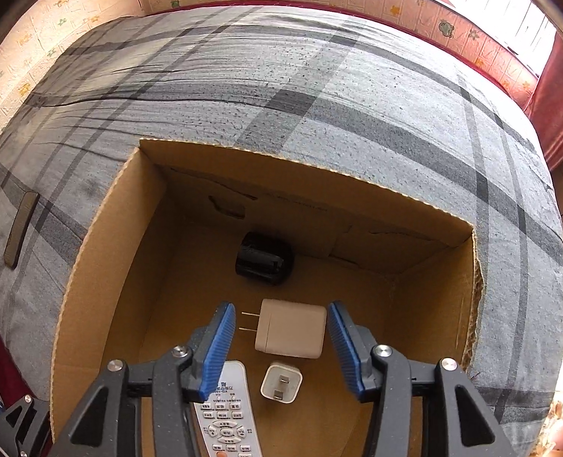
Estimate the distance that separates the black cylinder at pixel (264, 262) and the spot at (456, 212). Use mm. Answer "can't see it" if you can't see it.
~238 millimeters

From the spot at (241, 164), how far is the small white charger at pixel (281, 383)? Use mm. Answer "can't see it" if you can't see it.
~147 millimeters

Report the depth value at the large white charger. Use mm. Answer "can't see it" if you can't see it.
~157 millimeters

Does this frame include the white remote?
yes

